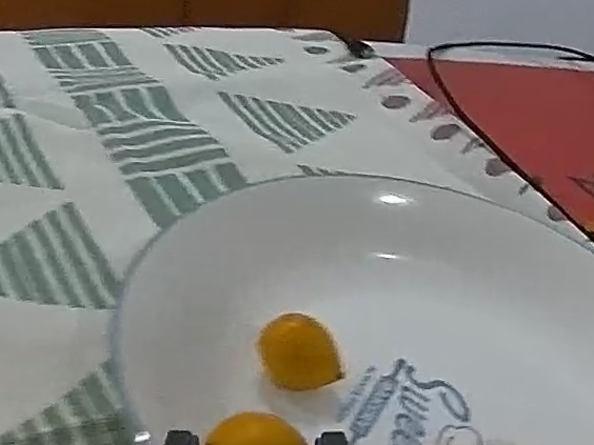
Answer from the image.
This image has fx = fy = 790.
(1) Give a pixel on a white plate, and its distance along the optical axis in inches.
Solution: 491,268, 11.9 inches
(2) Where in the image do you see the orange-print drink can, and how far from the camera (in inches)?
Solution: not in this picture
